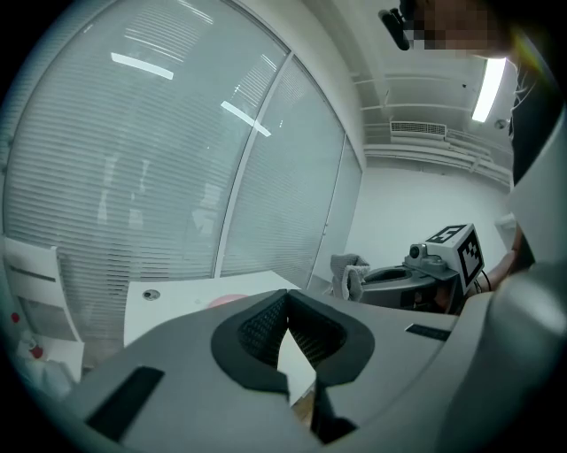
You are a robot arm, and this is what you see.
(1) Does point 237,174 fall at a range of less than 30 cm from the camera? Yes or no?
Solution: no
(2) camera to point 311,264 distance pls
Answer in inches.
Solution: 53.2 in
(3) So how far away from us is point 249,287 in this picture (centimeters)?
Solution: 61.0 cm
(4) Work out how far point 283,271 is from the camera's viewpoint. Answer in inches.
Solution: 40.4 in
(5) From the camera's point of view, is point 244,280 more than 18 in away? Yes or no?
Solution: yes
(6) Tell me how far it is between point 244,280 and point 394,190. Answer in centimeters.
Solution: 242.9 cm
